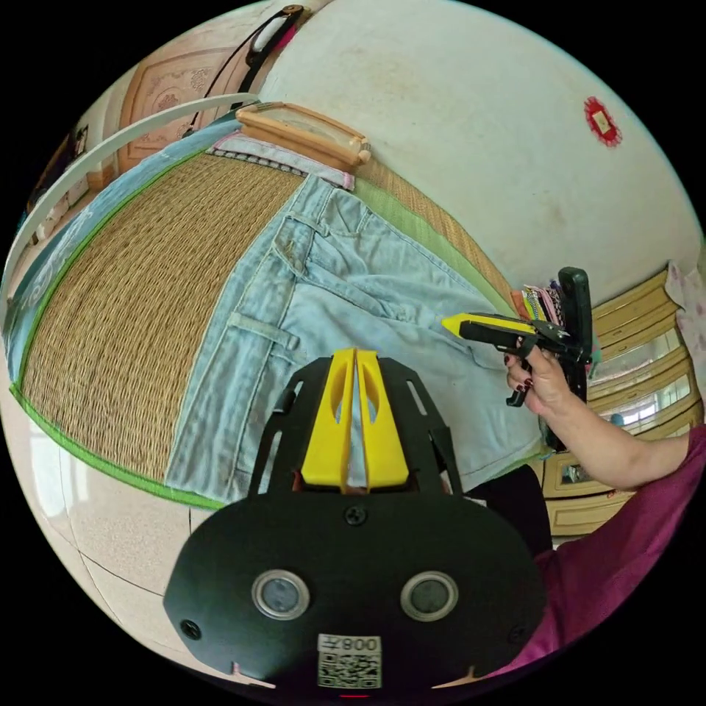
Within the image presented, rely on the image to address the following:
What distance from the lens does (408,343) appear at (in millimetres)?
385

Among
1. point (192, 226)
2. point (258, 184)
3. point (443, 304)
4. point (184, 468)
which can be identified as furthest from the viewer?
point (443, 304)

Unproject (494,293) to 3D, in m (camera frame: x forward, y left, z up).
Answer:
(1.003, -0.807, 0.380)

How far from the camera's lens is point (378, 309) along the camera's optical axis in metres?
0.379

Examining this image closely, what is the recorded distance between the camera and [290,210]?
35.0 cm

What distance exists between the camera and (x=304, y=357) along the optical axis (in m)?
0.274

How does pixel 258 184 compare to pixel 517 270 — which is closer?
pixel 258 184

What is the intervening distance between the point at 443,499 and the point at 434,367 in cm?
40.4

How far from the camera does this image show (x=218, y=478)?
16.9 centimetres

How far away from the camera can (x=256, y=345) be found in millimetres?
248

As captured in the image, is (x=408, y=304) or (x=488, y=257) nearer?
(x=408, y=304)

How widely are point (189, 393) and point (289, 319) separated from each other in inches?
6.48

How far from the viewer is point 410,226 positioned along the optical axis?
0.656 meters

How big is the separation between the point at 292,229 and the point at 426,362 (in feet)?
1.245

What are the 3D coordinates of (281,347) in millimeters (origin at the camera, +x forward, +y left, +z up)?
(264, 98, 15)

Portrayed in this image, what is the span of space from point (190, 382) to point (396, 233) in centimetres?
61.1

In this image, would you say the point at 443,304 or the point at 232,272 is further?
the point at 443,304

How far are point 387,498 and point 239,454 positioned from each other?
0.672 ft

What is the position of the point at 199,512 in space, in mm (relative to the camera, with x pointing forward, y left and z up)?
(163, 189, -187)

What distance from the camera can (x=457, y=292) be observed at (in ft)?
1.929

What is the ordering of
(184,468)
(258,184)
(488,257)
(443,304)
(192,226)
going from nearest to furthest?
(184,468) < (192,226) < (258,184) < (443,304) < (488,257)

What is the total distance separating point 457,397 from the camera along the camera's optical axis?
444 mm

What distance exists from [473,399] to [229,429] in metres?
0.536
